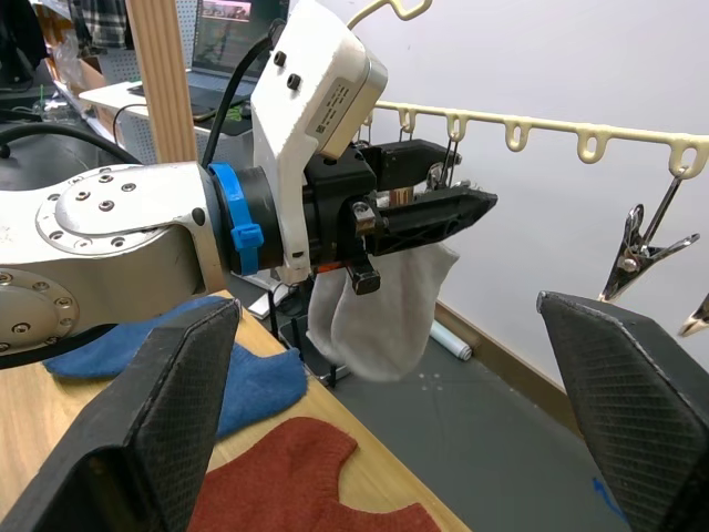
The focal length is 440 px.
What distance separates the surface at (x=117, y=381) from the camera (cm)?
6.9cm.
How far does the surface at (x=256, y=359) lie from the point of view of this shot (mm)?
Depth: 405mm.
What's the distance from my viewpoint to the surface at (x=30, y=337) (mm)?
Approximately 163mm.
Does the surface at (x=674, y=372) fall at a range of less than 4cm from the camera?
no
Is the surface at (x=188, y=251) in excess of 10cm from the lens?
yes
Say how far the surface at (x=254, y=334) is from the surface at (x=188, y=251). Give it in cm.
27.8cm
